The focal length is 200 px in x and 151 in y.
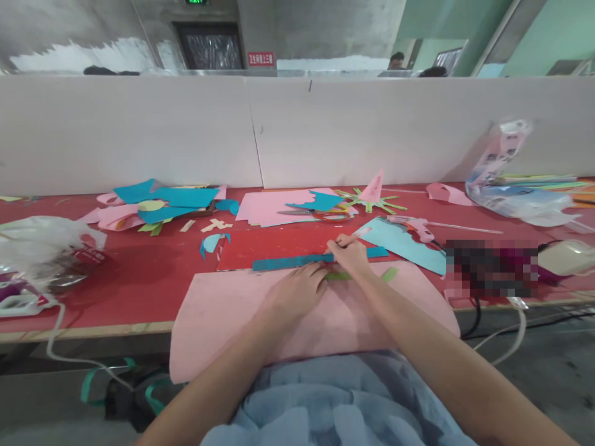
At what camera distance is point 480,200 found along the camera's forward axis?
663 millimetres

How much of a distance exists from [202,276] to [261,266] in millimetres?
120

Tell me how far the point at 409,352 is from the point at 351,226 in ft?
1.13

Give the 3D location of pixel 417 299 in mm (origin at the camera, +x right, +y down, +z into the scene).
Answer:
(216, 183, 357)

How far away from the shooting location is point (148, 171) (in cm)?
68.9

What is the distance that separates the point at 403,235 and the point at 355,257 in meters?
0.21

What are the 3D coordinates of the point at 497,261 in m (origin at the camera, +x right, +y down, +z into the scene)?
(0.396, 0.103, 0.394)

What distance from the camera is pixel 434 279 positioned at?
0.39 m

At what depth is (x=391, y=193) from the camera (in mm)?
716

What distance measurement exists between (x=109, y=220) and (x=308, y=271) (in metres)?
0.57

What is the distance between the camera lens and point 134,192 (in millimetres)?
628

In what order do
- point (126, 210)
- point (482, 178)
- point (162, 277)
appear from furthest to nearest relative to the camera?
point (482, 178), point (126, 210), point (162, 277)

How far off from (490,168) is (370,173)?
37.7 centimetres

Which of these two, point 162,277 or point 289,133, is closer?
point 162,277

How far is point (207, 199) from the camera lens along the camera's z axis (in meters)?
0.63

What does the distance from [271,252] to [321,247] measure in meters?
0.12

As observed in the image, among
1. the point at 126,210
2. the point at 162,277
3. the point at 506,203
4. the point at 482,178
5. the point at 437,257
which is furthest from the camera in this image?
the point at 482,178

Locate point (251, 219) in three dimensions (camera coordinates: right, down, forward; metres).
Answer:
(-0.132, -0.012, 0.560)

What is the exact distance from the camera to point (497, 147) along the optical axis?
0.64 m

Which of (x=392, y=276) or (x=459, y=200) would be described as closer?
(x=392, y=276)

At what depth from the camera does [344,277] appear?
39.0cm

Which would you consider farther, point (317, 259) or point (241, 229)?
point (241, 229)

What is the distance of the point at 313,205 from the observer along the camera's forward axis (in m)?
0.61
